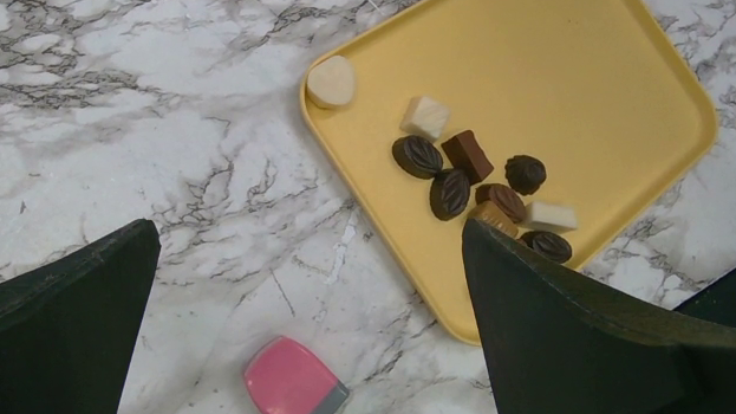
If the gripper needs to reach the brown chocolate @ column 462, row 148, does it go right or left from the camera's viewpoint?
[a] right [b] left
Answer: a
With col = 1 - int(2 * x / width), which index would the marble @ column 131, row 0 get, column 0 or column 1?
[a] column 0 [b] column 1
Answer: b
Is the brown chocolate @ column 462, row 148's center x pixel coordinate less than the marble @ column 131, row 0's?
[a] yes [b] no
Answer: b
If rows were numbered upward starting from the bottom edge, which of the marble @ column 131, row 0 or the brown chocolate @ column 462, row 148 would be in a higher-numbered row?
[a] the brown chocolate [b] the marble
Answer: b
